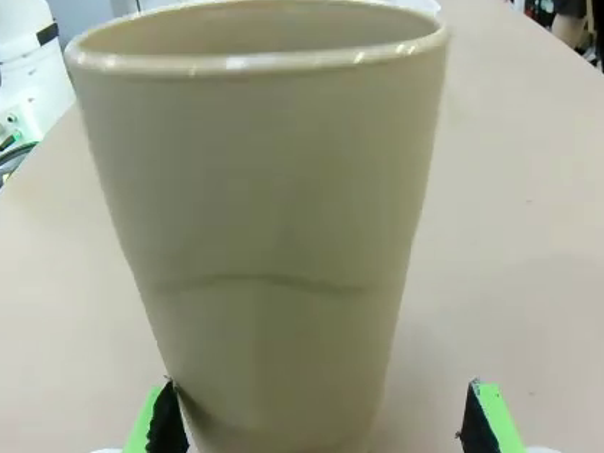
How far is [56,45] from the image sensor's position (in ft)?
2.440

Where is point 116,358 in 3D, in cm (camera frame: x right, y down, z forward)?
(-9.3, 6.5, 24.4)

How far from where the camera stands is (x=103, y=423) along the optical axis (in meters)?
0.213

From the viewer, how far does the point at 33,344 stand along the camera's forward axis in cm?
25.6

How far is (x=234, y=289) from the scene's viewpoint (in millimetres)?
97

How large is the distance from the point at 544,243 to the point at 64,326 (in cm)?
27.4

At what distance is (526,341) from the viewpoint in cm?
22.4

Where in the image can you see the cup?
[264, 241]

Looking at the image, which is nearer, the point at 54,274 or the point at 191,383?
the point at 191,383

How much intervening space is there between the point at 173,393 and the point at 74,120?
458 mm

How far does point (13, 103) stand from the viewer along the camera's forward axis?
2.394 ft

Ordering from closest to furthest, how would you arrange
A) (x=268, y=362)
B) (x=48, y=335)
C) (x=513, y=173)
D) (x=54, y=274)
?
(x=268, y=362) → (x=48, y=335) → (x=54, y=274) → (x=513, y=173)

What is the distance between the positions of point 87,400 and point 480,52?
0.525m

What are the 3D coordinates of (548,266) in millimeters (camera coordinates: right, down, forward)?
(134, 21, 262)

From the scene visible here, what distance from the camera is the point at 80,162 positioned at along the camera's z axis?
428 millimetres

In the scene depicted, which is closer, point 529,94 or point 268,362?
point 268,362

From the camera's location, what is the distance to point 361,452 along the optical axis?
6.41 inches

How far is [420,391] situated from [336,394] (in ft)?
0.329
